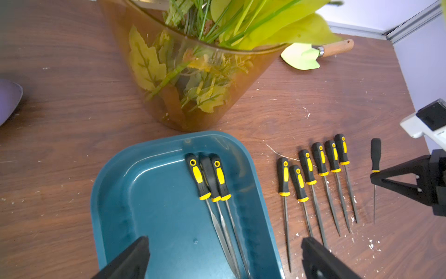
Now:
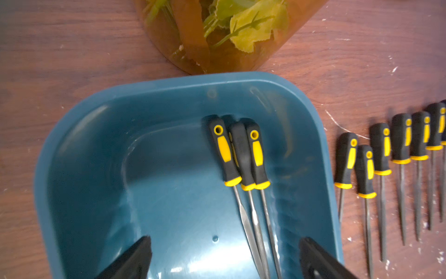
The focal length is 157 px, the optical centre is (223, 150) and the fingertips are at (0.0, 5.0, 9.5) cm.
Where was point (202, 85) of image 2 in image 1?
[181, 139]
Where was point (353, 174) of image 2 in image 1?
[291, 185]
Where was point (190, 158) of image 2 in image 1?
[175, 182]
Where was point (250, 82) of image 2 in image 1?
[210, 135]
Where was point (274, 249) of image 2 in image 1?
[239, 245]
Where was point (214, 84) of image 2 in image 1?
[188, 138]
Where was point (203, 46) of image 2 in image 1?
[180, 113]
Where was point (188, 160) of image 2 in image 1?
[173, 184]
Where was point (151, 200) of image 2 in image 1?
[147, 214]
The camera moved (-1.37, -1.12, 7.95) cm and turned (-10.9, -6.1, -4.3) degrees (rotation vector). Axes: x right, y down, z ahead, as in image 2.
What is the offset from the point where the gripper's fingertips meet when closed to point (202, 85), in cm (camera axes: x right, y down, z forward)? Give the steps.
Same point in image 1: (181, 139)
Lens distortion: small, but non-square pixels can throw off triangulation
Depth ≈ 9.1 cm
Right of the camera ≈ -1.2 cm
Down from the camera ≈ -3.5 cm
Offset = (right, down, depth) - fingertips = (-1.2, -3.5, 9.1) - (0.0, 5.0, 9.5) = (-1.2, -8.5, -0.4) cm
Is that point where the fingertips would close? no
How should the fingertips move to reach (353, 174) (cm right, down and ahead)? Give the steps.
Same point in image 1: (291, 185)
Lens distortion: small
Without the rotation = (291, 185) rotated by (10.9, 6.1, 4.3) degrees = (308, 161)
Parallax in x = 308 - 353 = -45 px
Pixels from centre = 308 - 223 = 85 px
Depth = (focal length * move right - pixels from centre * move ahead) / parallax = (157 * (-1.37) - 85 * 7.95) / (-45) = (-215.09 - 675.75) / (-45) = -890.84 / (-45) = 19.8 cm
Right of the camera ≈ 16.5 cm
Down from the camera ≈ 2.7 cm
Offset = (right, down, depth) - fingertips = (16.5, 2.7, 19.8) - (0.0, 5.0, 9.5) = (16.5, -2.3, 10.3) cm
Is that point where the fingertips would close? no
